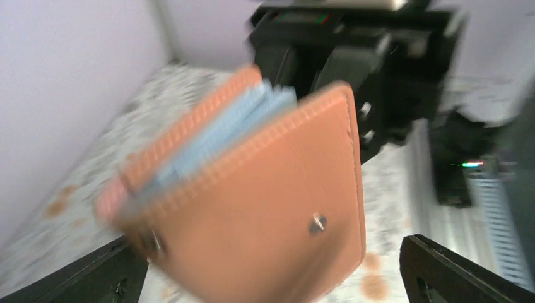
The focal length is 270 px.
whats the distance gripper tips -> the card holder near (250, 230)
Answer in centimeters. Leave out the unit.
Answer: 1.3
